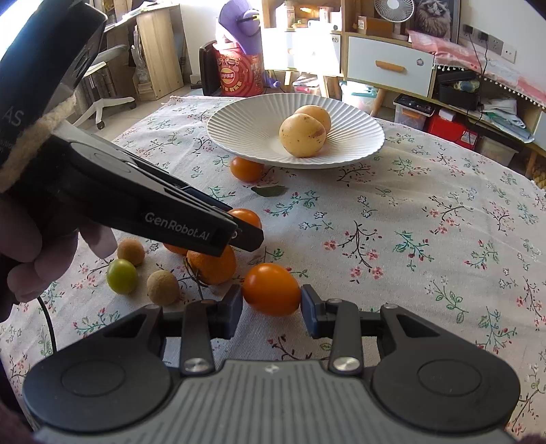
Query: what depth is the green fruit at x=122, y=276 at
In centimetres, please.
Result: 17.9 centimetres.
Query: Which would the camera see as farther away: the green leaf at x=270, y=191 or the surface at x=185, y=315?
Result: The green leaf at x=270, y=191.
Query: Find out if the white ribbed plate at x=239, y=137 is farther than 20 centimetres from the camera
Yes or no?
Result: Yes.
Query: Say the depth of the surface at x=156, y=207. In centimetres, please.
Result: 8.9 centimetres.
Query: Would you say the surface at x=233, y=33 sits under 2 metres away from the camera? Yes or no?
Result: Yes.
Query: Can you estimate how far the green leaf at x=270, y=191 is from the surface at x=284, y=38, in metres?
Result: 1.048 metres.
